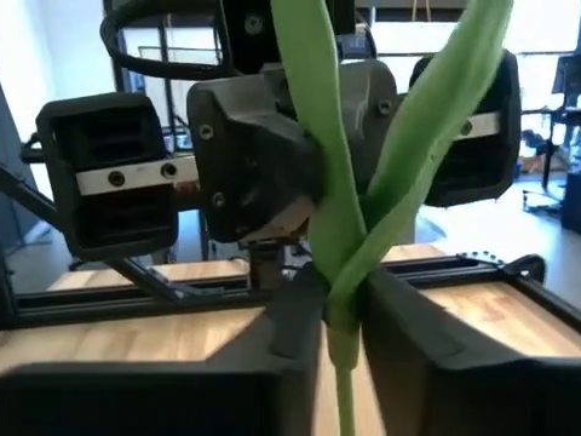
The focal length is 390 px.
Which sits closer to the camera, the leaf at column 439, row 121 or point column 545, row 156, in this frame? leaf at column 439, row 121
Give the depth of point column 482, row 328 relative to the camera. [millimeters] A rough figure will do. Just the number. 476
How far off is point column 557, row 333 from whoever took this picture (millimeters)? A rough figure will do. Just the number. 454
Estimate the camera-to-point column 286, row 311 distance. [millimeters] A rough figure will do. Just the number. 74
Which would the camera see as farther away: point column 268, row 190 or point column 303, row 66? point column 268, row 190
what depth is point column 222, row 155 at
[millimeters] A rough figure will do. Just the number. 138
